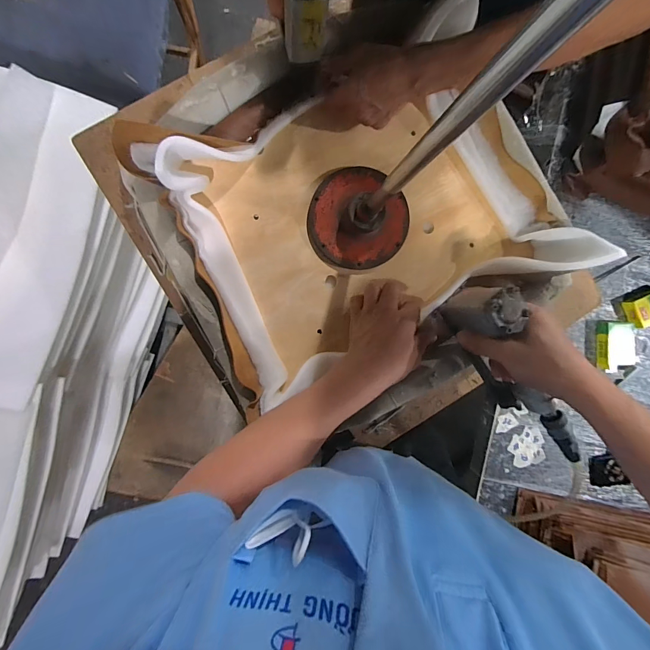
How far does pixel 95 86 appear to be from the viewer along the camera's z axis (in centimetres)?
76.5

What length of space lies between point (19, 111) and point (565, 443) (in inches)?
38.66

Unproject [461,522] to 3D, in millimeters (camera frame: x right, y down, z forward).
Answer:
(108, 157, 295)

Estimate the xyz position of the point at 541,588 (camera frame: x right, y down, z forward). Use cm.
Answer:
(13.0, 15.9, 22.7)

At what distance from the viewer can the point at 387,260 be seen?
51.1cm

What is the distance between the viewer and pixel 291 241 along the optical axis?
0.497 metres

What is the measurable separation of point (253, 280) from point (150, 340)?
0.950 metres

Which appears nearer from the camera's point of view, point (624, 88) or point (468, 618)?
point (468, 618)

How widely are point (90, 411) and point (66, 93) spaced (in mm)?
838

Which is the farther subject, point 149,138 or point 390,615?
point 149,138

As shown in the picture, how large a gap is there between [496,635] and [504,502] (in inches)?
34.79

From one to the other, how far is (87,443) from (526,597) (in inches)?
48.21

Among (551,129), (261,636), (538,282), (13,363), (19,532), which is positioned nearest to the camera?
(261,636)

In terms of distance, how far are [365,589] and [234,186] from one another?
474 millimetres

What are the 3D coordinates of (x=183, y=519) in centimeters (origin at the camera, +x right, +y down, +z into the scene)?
(-11.1, 14.9, 27.4)

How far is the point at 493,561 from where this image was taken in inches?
9.80

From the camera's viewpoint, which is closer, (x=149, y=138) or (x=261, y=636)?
(x=261, y=636)

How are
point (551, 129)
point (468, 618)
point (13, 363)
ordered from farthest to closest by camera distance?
1. point (551, 129)
2. point (13, 363)
3. point (468, 618)

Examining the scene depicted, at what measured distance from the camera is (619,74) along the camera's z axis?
2.488 feet

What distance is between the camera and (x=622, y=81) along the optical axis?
29.36 inches

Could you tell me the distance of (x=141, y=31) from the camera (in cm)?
80.7

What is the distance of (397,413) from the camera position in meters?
0.585

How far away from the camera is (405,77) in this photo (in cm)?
40.2
